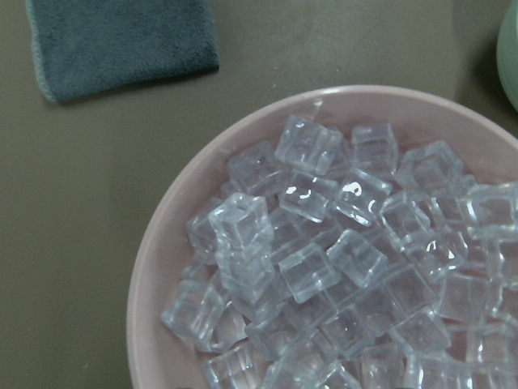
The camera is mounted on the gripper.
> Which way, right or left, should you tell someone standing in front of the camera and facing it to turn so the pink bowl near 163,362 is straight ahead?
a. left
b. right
b.
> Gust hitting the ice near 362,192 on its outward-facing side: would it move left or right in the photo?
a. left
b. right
a.
